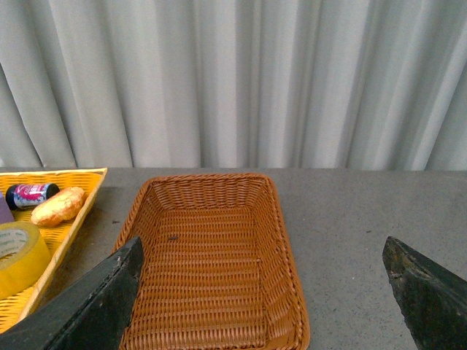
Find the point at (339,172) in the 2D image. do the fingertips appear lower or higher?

The fingertips are lower in the 2D image.

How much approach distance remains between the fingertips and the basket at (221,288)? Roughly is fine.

Approx. 8 inches.

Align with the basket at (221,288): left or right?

Left.

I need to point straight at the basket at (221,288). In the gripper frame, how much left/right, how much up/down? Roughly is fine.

1 inch to the left, 10 inches down.

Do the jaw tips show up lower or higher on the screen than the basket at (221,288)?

The jaw tips are higher in the frame.

